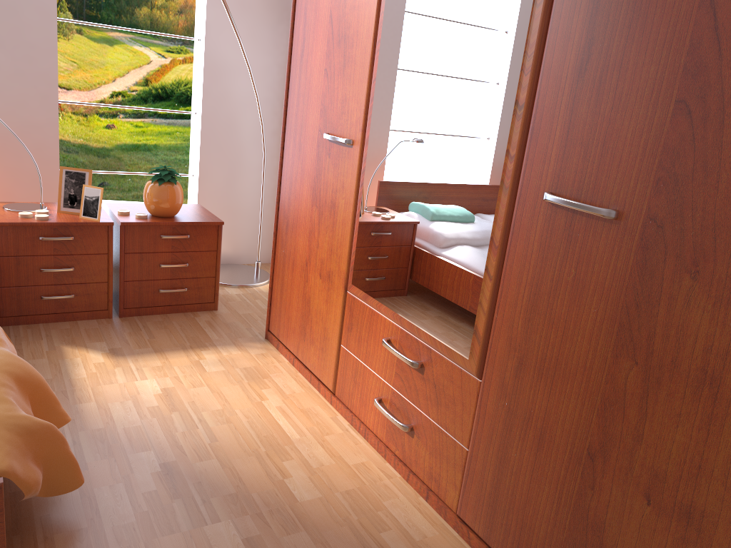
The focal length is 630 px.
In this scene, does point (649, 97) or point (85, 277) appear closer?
point (649, 97)

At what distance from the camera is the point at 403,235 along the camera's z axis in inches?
70.3

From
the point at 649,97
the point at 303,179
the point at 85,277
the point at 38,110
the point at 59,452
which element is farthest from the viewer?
the point at 38,110

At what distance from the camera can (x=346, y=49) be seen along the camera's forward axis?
2021 mm

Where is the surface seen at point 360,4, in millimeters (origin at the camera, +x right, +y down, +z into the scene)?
(-16, -825, 1939)

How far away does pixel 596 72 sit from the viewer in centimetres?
122

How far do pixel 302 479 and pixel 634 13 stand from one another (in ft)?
4.59

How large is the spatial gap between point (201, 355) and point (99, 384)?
417mm

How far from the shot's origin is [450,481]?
1.67 metres

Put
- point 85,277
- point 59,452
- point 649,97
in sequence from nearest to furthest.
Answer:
point 649,97
point 59,452
point 85,277

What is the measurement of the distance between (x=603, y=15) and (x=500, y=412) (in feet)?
2.87

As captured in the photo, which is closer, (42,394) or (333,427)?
(42,394)

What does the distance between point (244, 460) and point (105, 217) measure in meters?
1.34

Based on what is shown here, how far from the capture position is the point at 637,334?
116 cm

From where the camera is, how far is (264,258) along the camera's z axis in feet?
12.4

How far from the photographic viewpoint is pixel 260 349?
260 centimetres

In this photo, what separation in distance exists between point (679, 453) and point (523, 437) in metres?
0.38

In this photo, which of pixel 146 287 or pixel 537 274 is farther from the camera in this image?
pixel 146 287

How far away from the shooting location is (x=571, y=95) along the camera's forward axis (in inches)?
49.9

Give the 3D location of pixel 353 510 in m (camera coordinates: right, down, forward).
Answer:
(-0.03, 0.63, 1.68)

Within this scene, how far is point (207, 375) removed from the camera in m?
2.32

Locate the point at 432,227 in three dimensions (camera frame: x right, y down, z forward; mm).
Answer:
(178, -123, 1668)

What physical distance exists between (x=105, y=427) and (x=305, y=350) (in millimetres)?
749
